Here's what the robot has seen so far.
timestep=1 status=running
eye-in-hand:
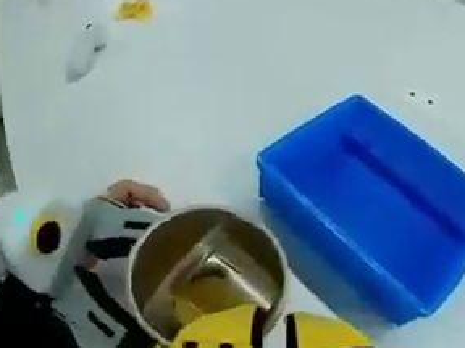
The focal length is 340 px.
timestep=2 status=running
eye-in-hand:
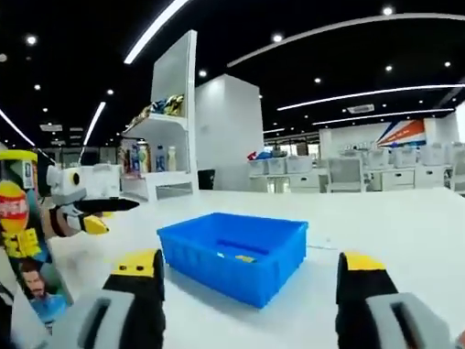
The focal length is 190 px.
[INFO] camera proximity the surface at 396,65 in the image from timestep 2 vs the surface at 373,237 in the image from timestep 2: The surface at 373,237 in the image from timestep 2
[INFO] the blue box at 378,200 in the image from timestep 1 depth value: 38 centimetres
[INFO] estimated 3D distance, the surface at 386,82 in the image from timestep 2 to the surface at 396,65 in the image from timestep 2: 88 centimetres
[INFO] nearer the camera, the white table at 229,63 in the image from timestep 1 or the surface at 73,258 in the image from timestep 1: The surface at 73,258 in the image from timestep 1
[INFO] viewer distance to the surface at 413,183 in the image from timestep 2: 138 centimetres
